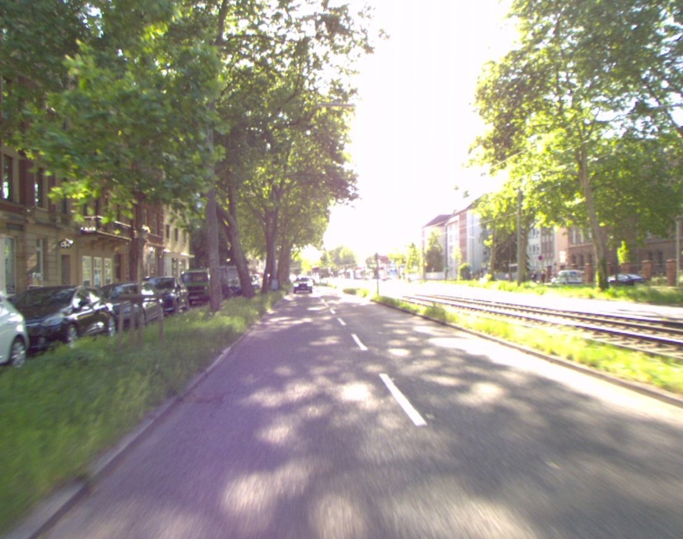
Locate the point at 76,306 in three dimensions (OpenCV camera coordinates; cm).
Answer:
(-594, 83, 1208)

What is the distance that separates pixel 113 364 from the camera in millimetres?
8016

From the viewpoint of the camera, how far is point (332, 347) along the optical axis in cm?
1349

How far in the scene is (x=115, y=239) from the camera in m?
35.9

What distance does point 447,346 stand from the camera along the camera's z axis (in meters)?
13.4

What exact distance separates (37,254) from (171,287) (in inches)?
344

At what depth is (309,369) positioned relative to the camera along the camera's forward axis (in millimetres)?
9981

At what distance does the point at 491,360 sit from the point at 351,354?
9.69ft

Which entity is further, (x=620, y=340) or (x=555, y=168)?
(x=555, y=168)

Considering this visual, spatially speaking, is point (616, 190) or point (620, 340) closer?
point (620, 340)

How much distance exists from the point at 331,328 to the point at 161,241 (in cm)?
3670

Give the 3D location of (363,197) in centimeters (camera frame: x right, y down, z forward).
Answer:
(140, -527, 4178)

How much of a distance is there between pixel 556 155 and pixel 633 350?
32140mm

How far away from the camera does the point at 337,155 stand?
141 ft

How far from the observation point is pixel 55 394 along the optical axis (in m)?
6.50

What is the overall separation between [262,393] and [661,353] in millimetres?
9103

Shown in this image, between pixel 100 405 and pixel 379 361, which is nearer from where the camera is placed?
pixel 100 405

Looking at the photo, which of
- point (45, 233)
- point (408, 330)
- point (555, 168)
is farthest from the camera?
point (555, 168)

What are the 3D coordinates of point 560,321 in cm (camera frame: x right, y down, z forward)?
(776, 190, 2069)

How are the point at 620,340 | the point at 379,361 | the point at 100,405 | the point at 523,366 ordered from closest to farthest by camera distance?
the point at 100,405 < the point at 523,366 < the point at 379,361 < the point at 620,340

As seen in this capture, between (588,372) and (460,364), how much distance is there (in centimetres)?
257

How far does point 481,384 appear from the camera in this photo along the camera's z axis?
8.81m

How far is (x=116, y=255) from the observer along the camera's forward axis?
125 feet
